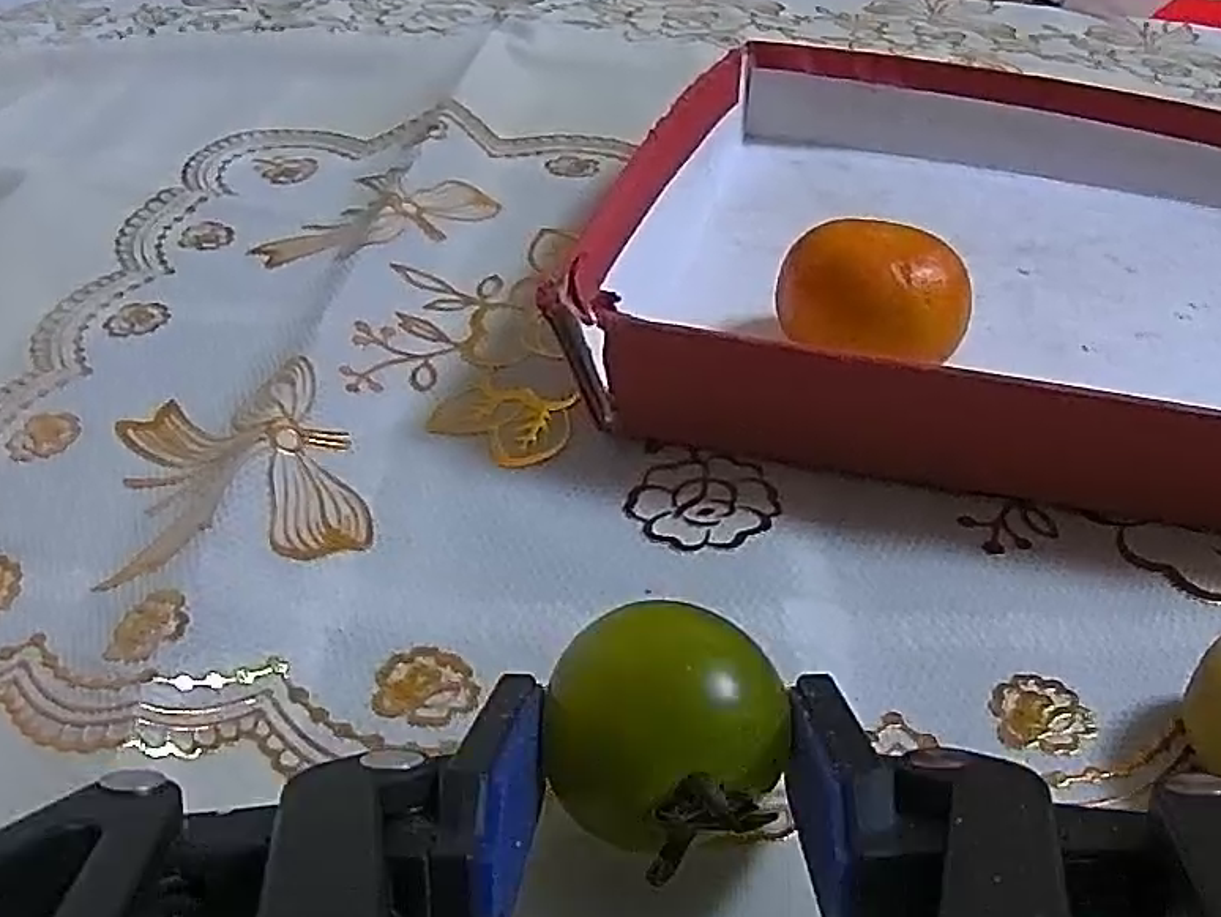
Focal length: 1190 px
> Would a small pan to the right move the orange @ (863, 286) closer to the edge of the picture?
no
> A gripper starting at the camera moves straight at a fixed speed. Which of the green tomato @ (661, 706) or the orange @ (863, 286) takes less time to reach?
the green tomato
> To slide the green tomato @ (661, 706) until it touches the orange @ (863, 286), which way, right or left, must the green tomato @ (661, 706) be pushed as seen in the image?
right
